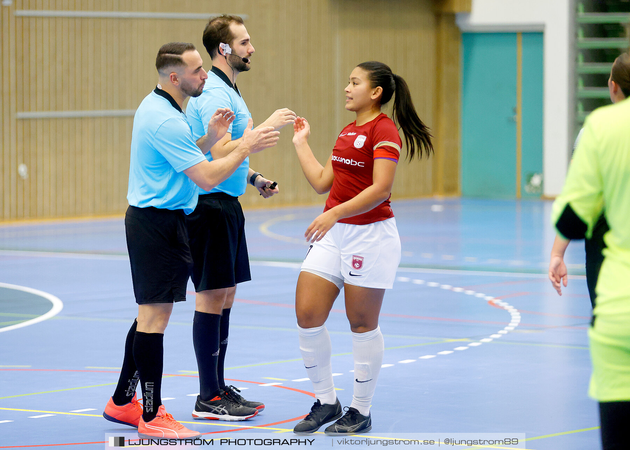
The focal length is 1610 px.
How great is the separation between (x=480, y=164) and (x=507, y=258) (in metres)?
17.5

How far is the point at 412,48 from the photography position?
36246mm

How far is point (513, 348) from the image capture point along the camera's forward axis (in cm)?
1114

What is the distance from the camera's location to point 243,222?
8.75m

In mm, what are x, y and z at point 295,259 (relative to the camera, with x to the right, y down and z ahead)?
(-241, 418, 19658)

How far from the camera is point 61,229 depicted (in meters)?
26.3

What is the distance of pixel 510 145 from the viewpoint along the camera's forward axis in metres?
36.1

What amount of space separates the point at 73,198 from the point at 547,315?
17103 millimetres

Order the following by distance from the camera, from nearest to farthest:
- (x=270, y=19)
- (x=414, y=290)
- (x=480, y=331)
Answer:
(x=480, y=331), (x=414, y=290), (x=270, y=19)

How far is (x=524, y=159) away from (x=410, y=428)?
1123 inches

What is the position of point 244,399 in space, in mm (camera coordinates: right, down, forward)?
(-368, 907, 8390)

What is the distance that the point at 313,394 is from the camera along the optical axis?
8.98 meters

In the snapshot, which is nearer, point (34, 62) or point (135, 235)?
point (135, 235)

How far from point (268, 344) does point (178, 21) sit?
65.4 ft

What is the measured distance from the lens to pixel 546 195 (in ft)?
116

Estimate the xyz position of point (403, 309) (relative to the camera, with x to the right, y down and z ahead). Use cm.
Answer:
(76, 73, 1396)

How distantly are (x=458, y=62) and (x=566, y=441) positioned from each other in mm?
30348

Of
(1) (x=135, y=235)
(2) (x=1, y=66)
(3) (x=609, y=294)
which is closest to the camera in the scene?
(3) (x=609, y=294)

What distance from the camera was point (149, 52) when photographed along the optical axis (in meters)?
30.3

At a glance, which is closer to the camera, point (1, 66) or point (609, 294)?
point (609, 294)

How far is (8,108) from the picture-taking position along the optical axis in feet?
91.0

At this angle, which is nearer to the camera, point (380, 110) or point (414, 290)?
point (380, 110)

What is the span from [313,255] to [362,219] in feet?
1.02
